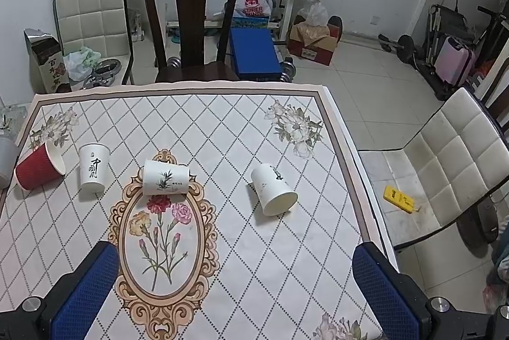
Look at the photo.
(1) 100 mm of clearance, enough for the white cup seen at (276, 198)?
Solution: yes
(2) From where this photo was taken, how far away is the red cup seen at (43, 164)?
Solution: That's 485 mm.
